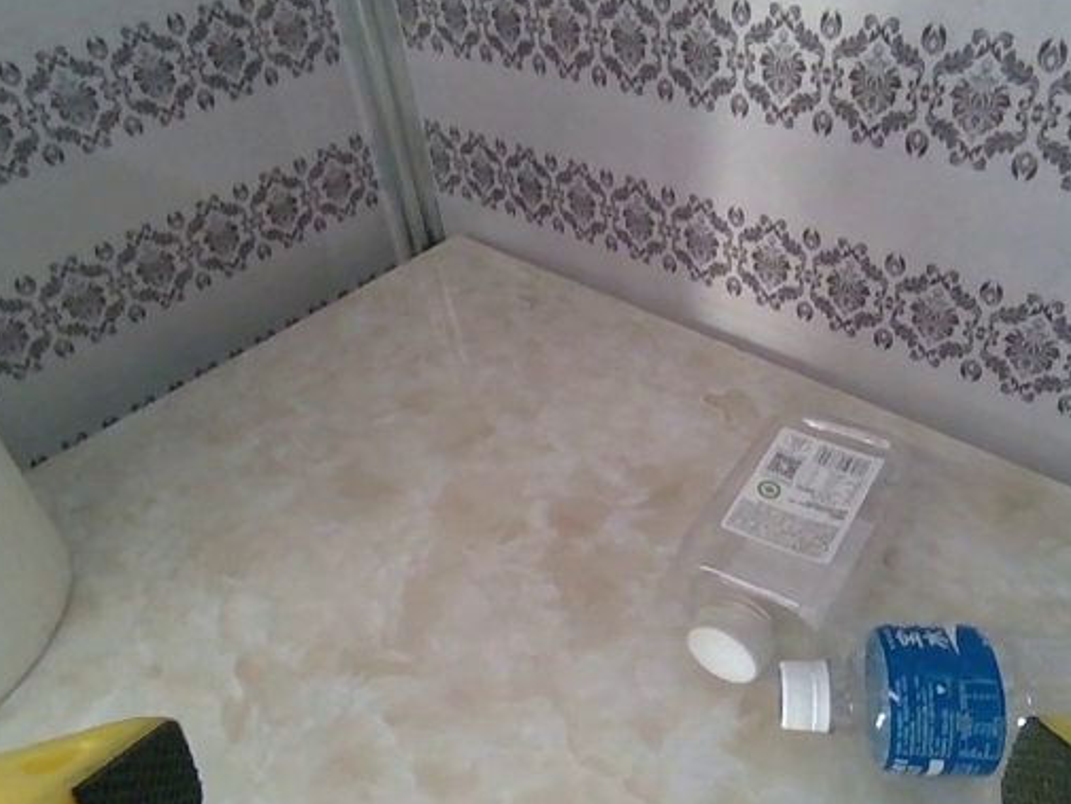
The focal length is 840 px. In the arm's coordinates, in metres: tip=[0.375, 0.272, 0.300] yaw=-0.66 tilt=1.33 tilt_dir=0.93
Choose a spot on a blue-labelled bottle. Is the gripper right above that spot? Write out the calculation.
Blue-labelled bottle: pixel (938, 701)
Going straight down, the gripper lands: below the picture
Gap right in the picture ~ 0.119 m
Gap up in the picture ~ 0.145 m
Picture right, in the arm's axes = (cos(yaw), sin(yaw)) = (cos(-0.66), sin(-0.66)) = (0.790, -0.613)
Picture up, in the arm's axes = (-sin(yaw), cos(yaw)) = (0.613, 0.790)
Move = gap right * picture right + gap up * picture up = 0.119 * (0.790, -0.613) + 0.145 * (0.613, 0.790) = (0.183, 0.042) m
Goal = tip + move = (0.375, 0.272) + (0.183, 0.042) = (0.558, 0.314) m
Length of the move = sqrt(0.183**2 + 0.042**2) = 0.188 m
Lined up (within 0.02 m)? 0.188 >= 0.02, so no
